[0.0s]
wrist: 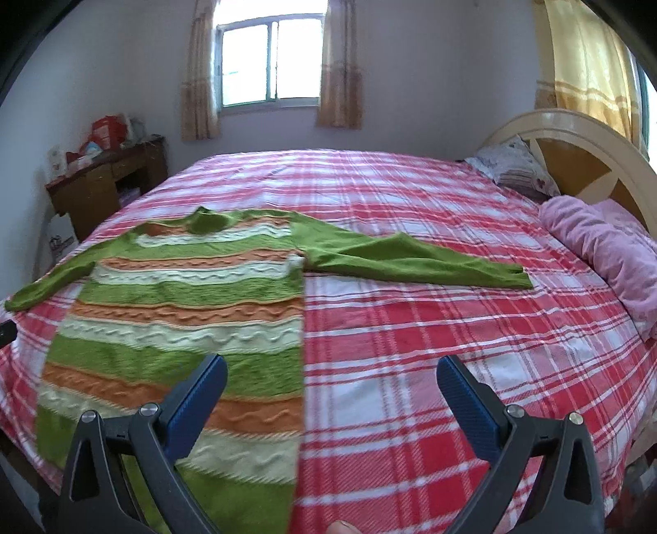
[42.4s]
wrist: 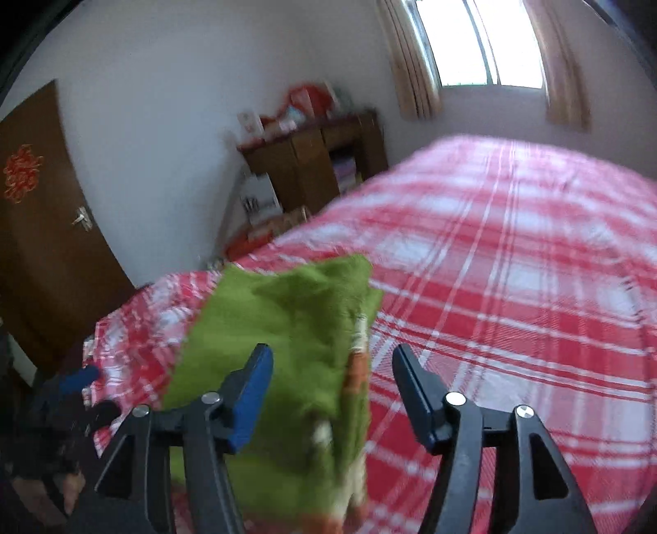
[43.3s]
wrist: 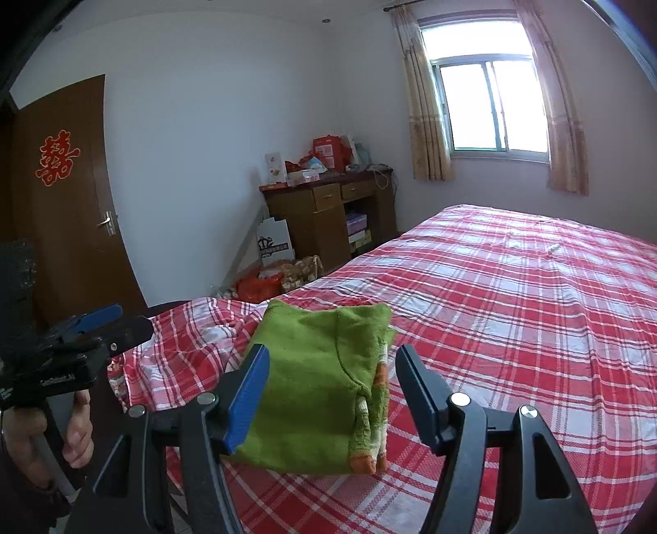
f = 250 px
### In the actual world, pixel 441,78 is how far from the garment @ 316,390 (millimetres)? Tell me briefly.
The distance is about 2597 mm.

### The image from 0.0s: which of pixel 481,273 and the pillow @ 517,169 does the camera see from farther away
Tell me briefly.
The pillow @ 517,169, it's more distant.

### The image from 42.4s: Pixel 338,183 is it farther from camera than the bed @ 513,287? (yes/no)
Yes

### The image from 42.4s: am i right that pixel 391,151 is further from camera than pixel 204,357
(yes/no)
Yes

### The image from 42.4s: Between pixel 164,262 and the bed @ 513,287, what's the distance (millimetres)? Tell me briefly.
Best guess: 1846 mm.

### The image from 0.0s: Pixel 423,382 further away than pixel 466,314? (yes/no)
No

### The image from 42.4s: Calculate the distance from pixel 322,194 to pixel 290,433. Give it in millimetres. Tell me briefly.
1706 mm

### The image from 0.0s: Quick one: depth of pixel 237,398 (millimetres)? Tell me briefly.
Pixel 237,398 sits about 196 mm away.

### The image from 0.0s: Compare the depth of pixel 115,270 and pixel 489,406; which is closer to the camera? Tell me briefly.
Pixel 489,406 sits closer.

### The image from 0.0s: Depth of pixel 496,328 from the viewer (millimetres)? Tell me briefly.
Close to 261 mm.

